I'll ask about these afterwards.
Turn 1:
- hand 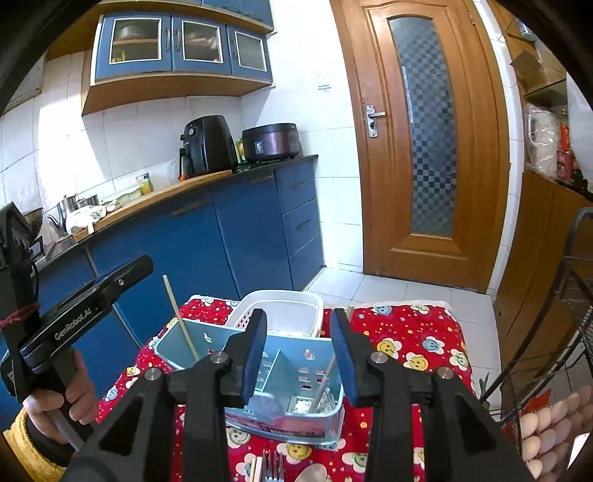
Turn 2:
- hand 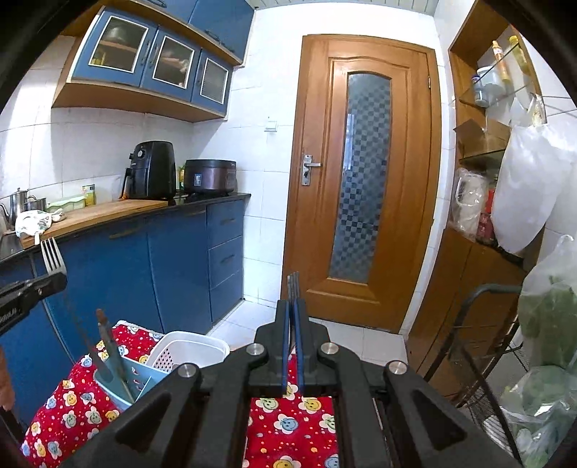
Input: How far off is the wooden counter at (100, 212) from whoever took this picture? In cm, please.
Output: 51.2 centimetres.
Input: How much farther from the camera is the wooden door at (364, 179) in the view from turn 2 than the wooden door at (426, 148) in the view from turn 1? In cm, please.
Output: 20.8 centimetres.
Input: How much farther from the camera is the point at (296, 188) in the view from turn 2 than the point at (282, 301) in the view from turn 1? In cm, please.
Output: 87.1 centimetres.
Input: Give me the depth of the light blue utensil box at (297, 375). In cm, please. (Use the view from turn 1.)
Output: 21.7 centimetres.
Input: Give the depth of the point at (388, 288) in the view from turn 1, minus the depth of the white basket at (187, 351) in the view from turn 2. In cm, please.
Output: 93.6 centimetres.
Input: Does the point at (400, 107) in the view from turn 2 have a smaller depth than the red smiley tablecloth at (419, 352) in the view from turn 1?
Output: No.
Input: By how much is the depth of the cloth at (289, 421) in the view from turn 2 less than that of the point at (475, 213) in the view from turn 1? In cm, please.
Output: 62.7 centimetres.
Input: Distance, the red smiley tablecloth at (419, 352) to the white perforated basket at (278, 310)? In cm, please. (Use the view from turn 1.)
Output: 23.0 centimetres.
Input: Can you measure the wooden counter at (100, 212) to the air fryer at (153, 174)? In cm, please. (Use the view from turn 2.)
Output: 37.4 centimetres.
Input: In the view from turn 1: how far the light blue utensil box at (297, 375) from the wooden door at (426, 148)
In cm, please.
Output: 116.7 centimetres.
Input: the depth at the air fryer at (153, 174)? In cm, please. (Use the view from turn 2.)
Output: 81.4 centimetres.
